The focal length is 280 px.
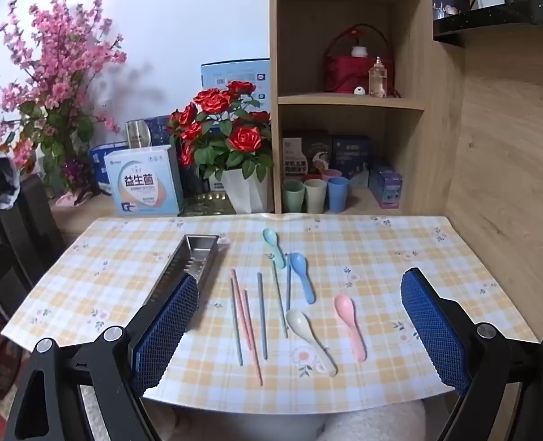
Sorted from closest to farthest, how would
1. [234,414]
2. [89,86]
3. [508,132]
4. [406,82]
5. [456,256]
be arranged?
[234,414] < [508,132] < [456,256] < [406,82] < [89,86]

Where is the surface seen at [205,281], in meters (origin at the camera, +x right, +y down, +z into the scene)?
(-0.147, 0.136, 0.596)

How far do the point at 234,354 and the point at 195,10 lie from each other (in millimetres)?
1145

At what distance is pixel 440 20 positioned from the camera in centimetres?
47.0

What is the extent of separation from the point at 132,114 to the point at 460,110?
126.1 centimetres

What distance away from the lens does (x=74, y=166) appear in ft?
3.421

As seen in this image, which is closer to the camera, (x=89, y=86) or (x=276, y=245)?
(x=276, y=245)

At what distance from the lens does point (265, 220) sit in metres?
0.816

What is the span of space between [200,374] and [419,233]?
0.658 metres

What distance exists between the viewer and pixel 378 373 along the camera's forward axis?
371mm

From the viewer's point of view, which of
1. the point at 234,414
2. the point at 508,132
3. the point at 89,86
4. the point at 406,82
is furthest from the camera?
the point at 89,86

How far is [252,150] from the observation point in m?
0.661

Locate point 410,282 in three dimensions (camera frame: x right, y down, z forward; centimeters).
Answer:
(5.5, 2.6, 9.9)

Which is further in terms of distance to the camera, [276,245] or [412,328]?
[276,245]

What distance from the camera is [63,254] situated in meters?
0.689

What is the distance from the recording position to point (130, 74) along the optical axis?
97.0 cm

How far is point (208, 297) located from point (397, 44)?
95.4cm

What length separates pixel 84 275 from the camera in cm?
61.1

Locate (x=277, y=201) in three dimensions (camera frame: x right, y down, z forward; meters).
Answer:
(0.017, -0.056, 0.802)

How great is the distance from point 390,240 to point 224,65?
803mm

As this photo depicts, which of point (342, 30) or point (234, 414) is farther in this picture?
point (342, 30)

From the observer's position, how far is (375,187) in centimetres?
95.0

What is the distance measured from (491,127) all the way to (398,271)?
0.436 meters
